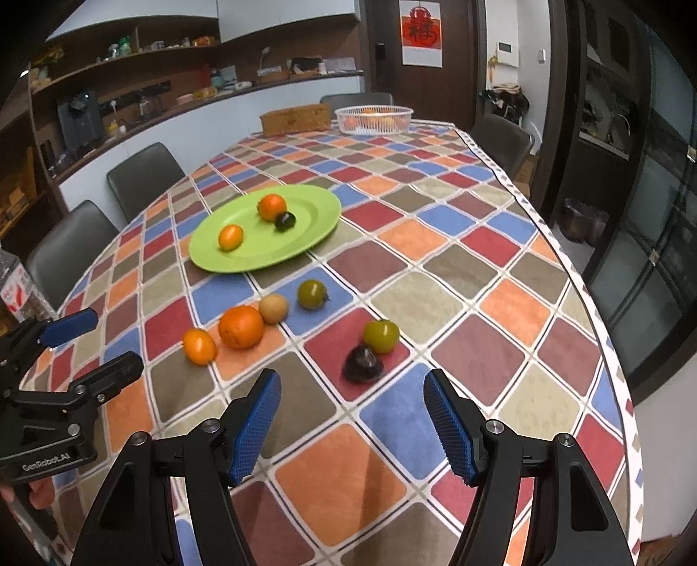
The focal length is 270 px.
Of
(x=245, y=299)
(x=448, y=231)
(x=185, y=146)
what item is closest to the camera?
(x=245, y=299)

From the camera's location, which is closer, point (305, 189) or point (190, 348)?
point (190, 348)

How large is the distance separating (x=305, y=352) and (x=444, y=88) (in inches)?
97.12

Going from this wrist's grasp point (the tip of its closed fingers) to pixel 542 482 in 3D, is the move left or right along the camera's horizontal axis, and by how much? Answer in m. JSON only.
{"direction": "right", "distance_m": 0.064}

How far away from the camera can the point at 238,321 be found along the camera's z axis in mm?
206

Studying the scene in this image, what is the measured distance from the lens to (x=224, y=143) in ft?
4.661

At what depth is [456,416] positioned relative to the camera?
84mm

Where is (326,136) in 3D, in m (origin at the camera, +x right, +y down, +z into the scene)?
(-0.082, -0.517, 0.737)

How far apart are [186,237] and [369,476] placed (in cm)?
42.9

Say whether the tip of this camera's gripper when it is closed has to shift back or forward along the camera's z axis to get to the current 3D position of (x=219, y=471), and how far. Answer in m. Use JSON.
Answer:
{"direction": "back", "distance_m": 0.070}

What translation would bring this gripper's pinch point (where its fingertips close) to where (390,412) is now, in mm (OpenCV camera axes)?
(26, 44, 51)

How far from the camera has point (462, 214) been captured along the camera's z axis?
0.359 metres

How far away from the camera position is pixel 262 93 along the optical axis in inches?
58.13

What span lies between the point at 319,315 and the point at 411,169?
1.301ft

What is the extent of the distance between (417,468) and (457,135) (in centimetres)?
90.8

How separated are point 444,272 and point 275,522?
276 mm

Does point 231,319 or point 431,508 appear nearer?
point 431,508

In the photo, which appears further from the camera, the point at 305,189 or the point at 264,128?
the point at 264,128

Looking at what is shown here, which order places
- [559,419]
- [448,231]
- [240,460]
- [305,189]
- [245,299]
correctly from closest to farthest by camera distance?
[240,460], [559,419], [245,299], [448,231], [305,189]

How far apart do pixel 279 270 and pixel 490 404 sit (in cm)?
24.9

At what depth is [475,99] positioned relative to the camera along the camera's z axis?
1.588m

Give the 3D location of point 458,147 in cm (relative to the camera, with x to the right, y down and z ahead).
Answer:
(29.3, -42.4, 62.0)

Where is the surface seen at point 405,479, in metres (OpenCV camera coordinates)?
(0.035, 0.118, 0.146)

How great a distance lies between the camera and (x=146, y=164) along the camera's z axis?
2.657 ft

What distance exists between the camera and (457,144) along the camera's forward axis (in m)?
0.651

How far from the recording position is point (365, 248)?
12.22 inches

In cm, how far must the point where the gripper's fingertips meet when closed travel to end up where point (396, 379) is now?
8.0
